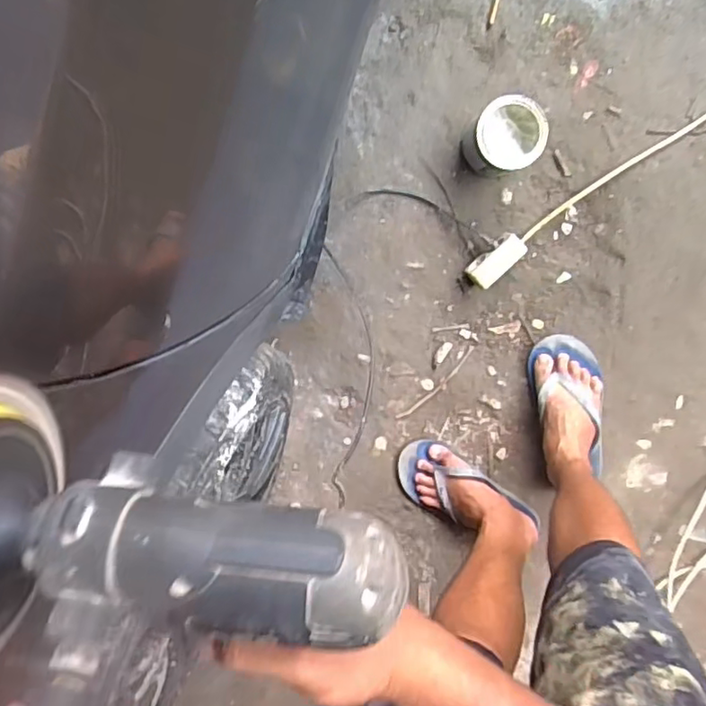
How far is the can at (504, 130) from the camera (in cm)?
99.2
